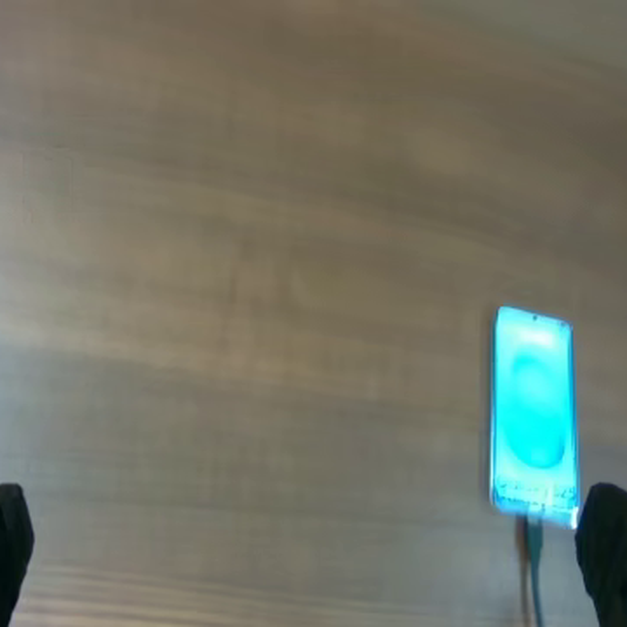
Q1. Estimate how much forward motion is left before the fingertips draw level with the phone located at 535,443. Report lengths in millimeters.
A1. 254

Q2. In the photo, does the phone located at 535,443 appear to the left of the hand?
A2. No.

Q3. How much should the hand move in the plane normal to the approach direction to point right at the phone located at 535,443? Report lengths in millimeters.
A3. right 163, then down 190

